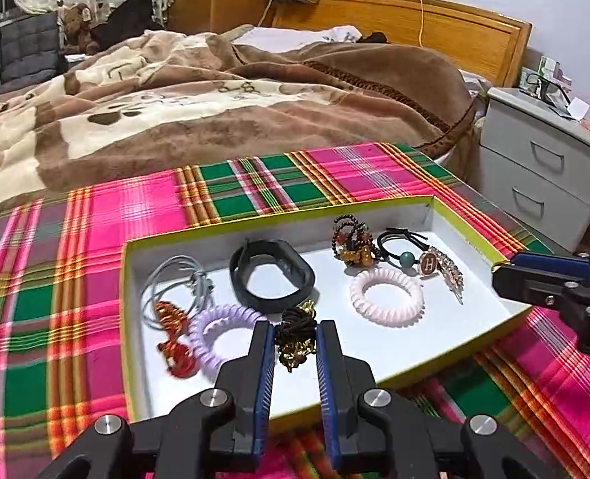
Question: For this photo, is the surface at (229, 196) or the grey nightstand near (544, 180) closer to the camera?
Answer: The surface at (229, 196).

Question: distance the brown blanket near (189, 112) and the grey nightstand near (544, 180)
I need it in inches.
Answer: About 35.4 inches.

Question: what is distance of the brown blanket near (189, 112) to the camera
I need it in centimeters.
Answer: About 69.7 centimeters.

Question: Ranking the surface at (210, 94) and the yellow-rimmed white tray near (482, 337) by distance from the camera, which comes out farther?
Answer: The surface at (210, 94).

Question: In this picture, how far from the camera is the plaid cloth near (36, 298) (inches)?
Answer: About 8.6 inches.

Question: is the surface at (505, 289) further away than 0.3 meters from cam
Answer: No.

